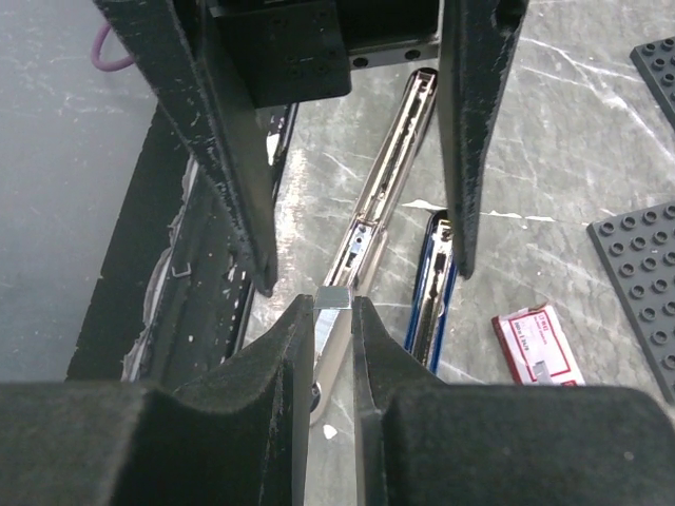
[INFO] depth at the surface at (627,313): 12.0 in
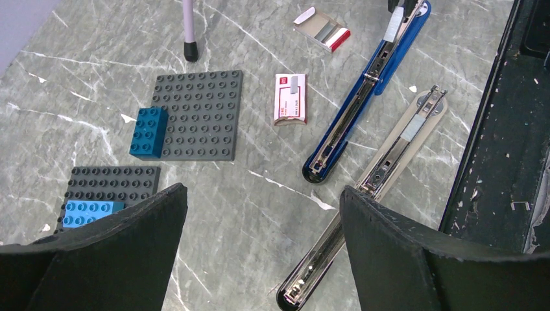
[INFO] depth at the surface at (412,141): 12.3 in
